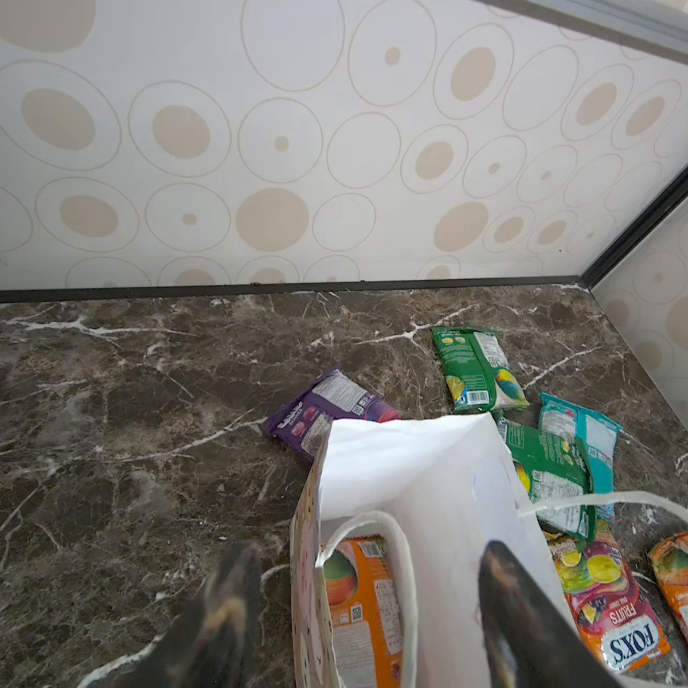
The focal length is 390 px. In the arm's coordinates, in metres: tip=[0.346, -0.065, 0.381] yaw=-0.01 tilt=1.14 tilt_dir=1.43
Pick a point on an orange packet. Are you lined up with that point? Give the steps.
Orange packet: pixel (368, 634)
Where the gripper would land if lowered straight down: (263, 639)
Error right in the picture ≈ 0.093 m
Error up in the picture ≈ 0.002 m
Picture right, in the arm's axes = (cos(yaw), sin(yaw)) = (cos(-0.01), sin(-0.01)) = (1.000, -0.010)
Picture up, in the arm's axes = (-sin(yaw), cos(yaw)) = (0.010, 1.000)
Move = error right * picture right + error up * picture up = 0.093 * (1.000, -0.010) + 0.002 * (0.010, 1.000) = (0.093, 0.001) m
New position = tip + move = (0.346, -0.065) + (0.093, 0.001) = (0.439, -0.064) m
Length of the move = sqrt(0.093^2 + 0.001^2) = 0.093 m
Lined up (within 0.02 m)? 0.093 >= 0.02, so no
